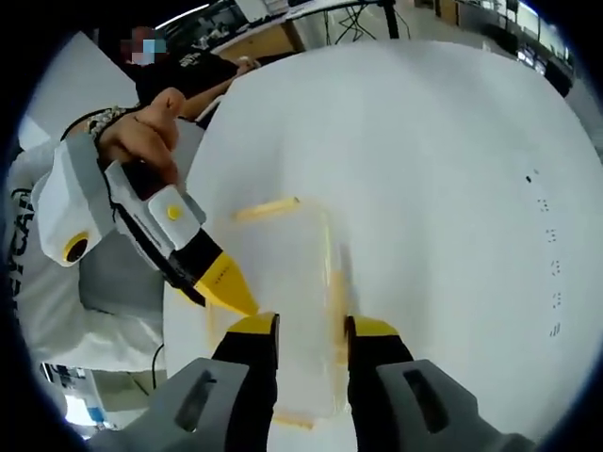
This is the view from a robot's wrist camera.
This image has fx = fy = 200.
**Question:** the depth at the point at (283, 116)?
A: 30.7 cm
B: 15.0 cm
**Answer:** A

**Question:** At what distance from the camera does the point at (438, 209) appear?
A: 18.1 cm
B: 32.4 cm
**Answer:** A

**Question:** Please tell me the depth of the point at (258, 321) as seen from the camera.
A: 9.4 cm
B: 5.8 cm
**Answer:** A

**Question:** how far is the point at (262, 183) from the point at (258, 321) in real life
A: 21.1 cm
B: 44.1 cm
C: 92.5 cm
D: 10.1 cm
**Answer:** A

